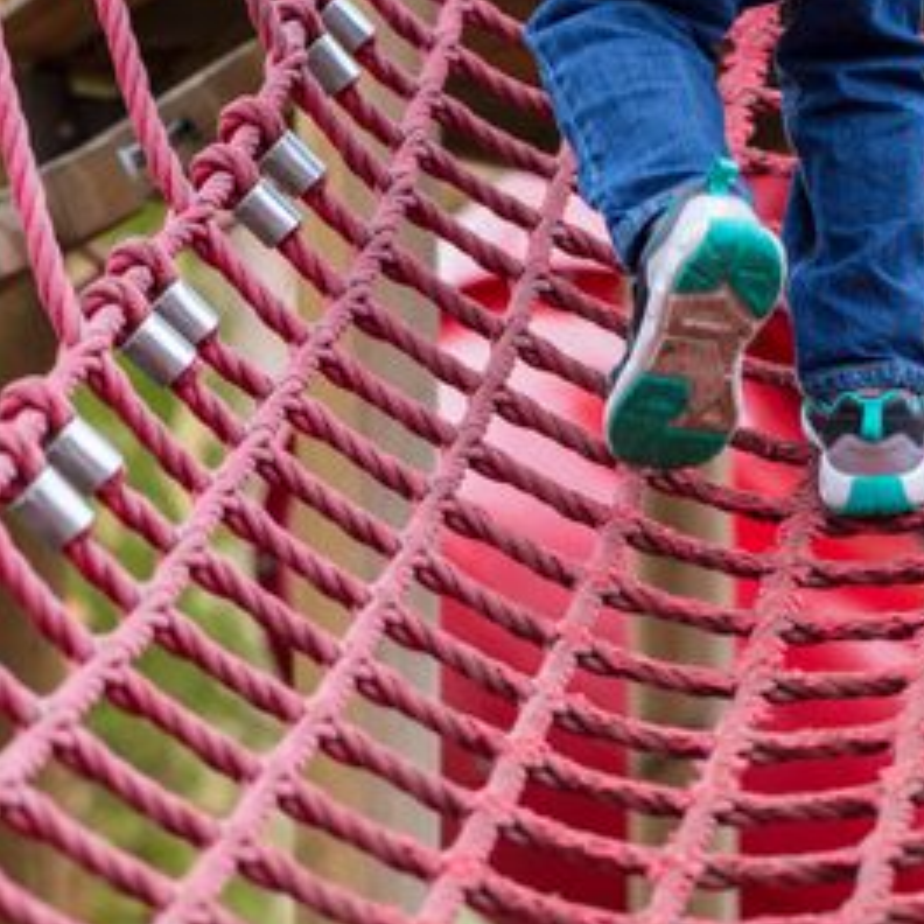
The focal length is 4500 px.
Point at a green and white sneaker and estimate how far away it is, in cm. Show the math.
Position in the image: (694, 327)
Opposite edges: (652, 467), (733, 162)
Size in the image = sqrt((733 - 652)^2 + (467 - 162)^2) = 316 px
Actual size: about 20.1 cm
Depth = focal length * actual size / size in the image = 4500 * 20.1 / 316 = 286.2 cm
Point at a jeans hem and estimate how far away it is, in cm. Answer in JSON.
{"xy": [866, 379], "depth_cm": 309.0}
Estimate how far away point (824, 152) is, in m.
3.092
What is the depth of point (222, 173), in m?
3.105
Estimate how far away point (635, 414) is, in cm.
295.5
